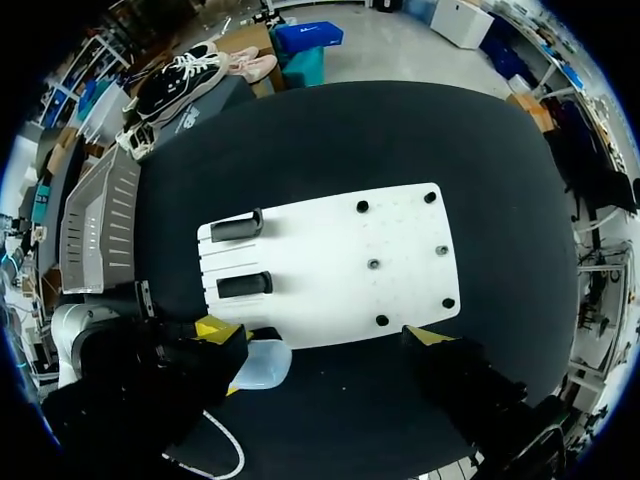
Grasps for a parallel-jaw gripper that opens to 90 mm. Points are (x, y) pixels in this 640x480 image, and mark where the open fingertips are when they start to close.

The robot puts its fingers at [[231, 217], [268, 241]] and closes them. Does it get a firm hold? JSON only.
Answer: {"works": false, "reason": "slips"}

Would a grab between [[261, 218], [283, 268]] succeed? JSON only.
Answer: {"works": false, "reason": "finger_hits_object"}

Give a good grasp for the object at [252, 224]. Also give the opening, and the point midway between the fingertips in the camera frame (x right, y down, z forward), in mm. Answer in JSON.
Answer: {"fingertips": [[241, 211], [246, 249]], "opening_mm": 43, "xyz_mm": [-89, -23, 219]}

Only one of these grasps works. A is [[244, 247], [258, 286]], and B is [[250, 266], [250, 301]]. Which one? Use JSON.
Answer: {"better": "B", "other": "finger_hits_object"}

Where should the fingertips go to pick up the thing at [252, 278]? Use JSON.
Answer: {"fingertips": [[247, 264], [254, 303]]}

